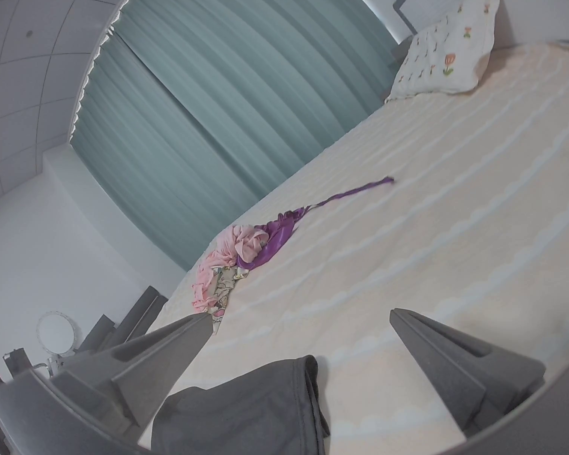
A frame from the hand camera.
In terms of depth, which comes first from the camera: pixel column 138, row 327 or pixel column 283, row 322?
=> Pixel column 283, row 322.
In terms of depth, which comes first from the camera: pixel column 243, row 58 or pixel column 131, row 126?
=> Pixel column 243, row 58.
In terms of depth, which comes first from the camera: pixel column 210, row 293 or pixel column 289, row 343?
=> Pixel column 289, row 343.
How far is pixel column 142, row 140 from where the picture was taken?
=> 160.0 centimetres.
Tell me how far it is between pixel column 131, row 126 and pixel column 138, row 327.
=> 214.1 centimetres.
